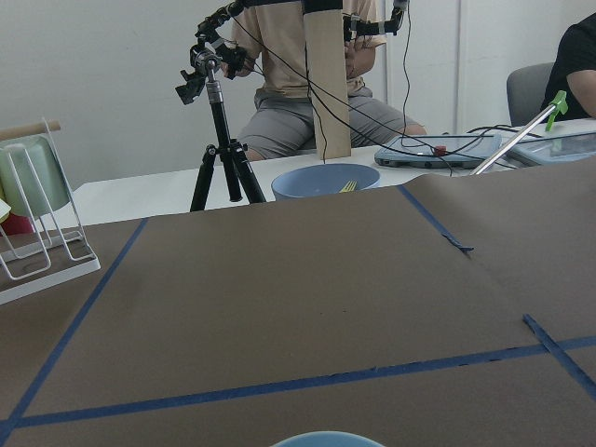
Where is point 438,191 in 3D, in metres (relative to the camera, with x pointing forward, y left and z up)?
(0.636, -0.205, 0.051)

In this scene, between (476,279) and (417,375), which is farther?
(476,279)

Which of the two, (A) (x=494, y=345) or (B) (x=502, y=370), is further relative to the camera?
(A) (x=494, y=345)

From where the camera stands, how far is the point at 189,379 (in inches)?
13.12

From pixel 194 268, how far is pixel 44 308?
15.9 centimetres

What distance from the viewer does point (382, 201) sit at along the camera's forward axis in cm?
62.6

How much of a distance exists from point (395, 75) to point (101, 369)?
241.2 centimetres

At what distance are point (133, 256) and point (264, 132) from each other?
97.3cm

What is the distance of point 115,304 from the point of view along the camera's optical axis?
44.7cm

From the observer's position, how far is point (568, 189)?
59.1 centimetres

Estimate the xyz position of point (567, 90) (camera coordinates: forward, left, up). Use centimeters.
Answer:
(147.6, -92.1, 46.3)

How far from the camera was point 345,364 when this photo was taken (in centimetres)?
32.9

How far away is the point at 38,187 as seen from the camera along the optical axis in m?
0.50

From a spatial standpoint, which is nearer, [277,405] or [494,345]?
[277,405]

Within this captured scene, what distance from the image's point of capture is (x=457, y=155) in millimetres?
1034

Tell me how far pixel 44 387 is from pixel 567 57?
1.73m

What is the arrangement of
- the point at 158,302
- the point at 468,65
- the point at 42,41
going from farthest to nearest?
the point at 468,65 → the point at 42,41 → the point at 158,302

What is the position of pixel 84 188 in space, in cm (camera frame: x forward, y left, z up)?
(126.8, 62.7, 11.0)

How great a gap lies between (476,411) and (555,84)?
161.6 centimetres

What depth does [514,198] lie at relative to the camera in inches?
22.92

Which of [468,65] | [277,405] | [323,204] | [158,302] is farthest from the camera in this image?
[468,65]

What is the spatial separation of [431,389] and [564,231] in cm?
29.6

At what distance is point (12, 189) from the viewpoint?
1.628 ft
